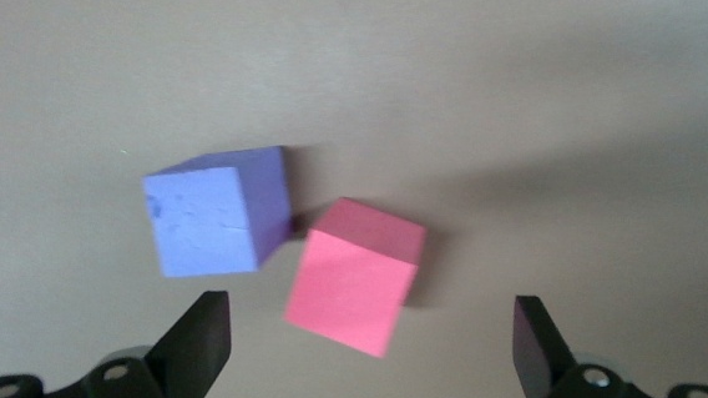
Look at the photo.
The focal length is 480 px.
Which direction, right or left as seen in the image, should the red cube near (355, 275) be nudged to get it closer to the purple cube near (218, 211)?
Left.

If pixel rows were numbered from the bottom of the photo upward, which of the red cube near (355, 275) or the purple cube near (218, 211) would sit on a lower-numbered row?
The red cube.

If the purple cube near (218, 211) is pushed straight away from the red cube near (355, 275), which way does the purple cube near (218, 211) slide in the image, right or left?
Left.

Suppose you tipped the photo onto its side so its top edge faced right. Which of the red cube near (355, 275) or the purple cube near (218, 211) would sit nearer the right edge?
The purple cube.

